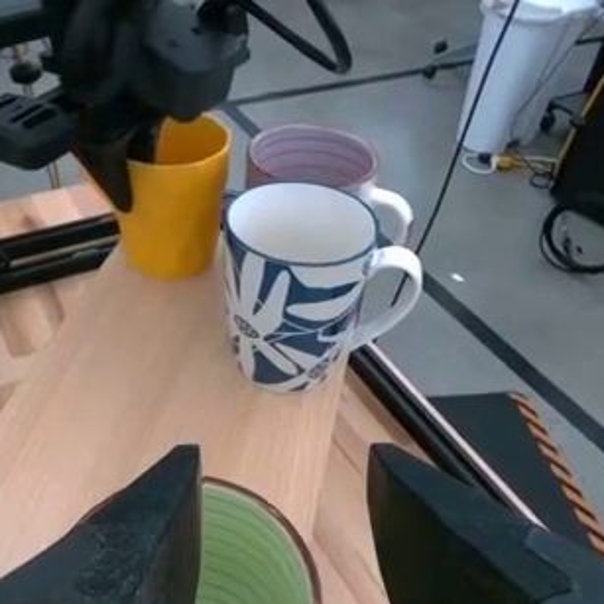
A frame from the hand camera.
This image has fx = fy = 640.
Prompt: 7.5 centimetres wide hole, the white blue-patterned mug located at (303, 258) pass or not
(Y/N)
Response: N

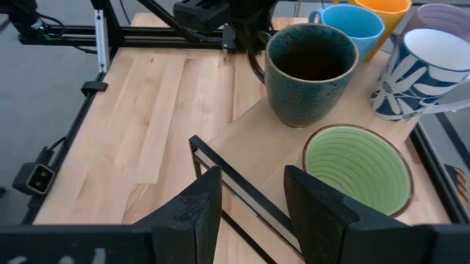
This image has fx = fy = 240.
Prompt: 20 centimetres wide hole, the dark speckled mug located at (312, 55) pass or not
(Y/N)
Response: Y

